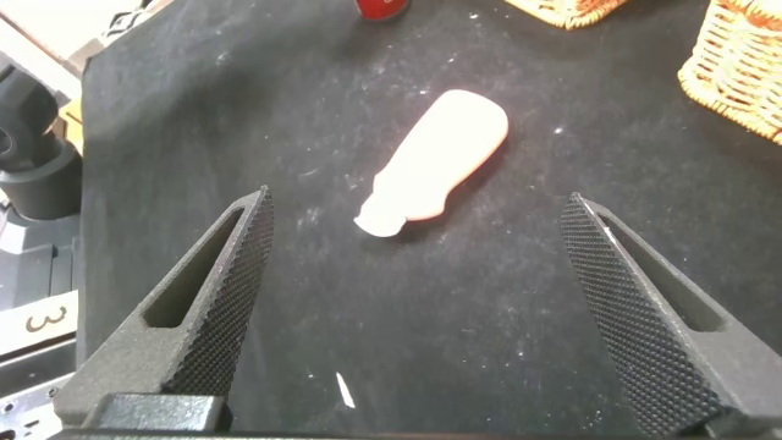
The camera is separated from the pink bottle by 26 cm.
The longest visible dimension of the pink bottle is 12 cm.
